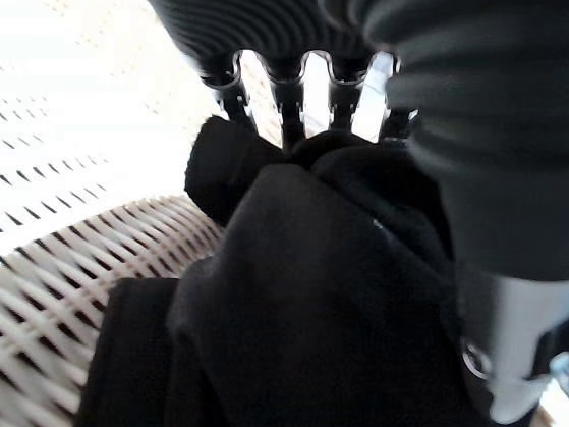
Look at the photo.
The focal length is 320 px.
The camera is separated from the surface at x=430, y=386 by 78 mm.
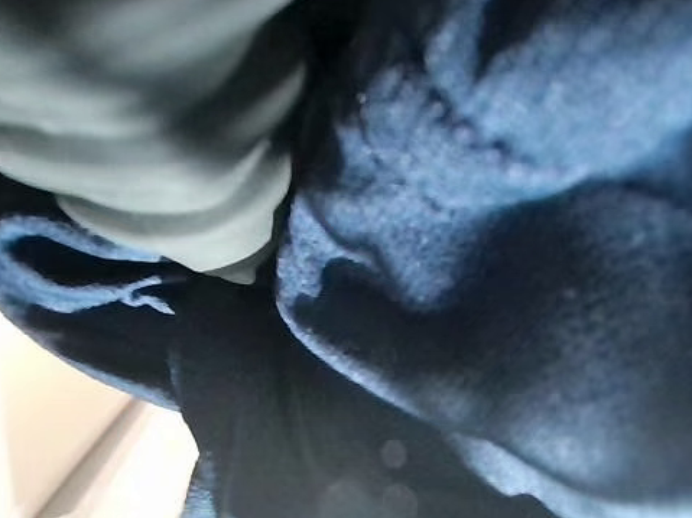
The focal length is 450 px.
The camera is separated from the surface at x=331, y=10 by 69 mm.
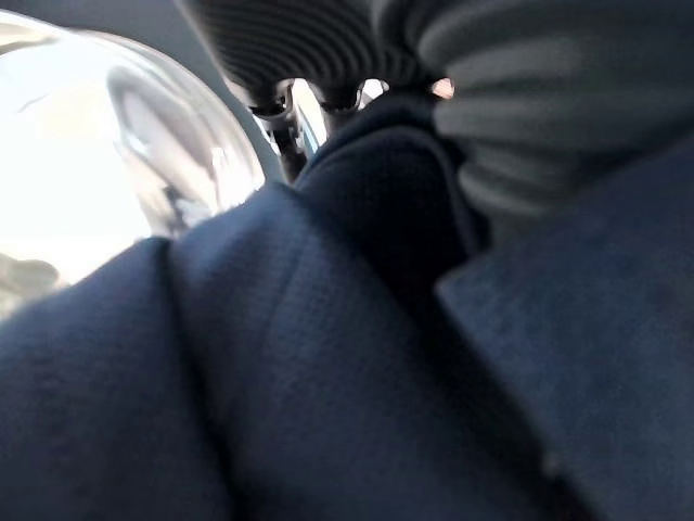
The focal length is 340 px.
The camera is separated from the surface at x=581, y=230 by 49 mm.
